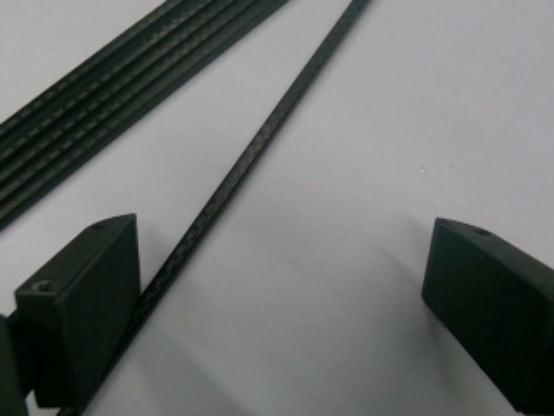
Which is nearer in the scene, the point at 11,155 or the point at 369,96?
the point at 11,155

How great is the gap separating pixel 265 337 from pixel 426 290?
0.047 m

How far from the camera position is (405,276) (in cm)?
11.1

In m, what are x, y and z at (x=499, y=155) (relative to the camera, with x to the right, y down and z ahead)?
(0.073, -0.018, 0.131)

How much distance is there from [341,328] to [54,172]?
9.6 centimetres

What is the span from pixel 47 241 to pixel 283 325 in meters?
0.072

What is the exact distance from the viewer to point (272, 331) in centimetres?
10.1

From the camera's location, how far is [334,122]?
13.0 centimetres

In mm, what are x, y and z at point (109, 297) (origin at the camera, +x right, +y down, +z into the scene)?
(-34, 18, 73)

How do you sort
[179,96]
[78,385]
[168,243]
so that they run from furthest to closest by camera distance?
[179,96] > [168,243] > [78,385]

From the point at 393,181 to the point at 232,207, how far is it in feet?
0.170

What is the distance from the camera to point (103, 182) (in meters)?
0.113

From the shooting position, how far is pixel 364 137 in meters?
0.129

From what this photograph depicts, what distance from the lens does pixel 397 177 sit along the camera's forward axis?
12.3 centimetres

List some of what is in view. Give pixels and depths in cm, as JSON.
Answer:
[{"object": "single black rod", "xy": [260, 144], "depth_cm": 12.3}]

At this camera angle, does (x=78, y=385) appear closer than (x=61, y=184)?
Yes

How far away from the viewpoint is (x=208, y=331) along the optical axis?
99 millimetres

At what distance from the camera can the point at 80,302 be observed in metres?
0.061
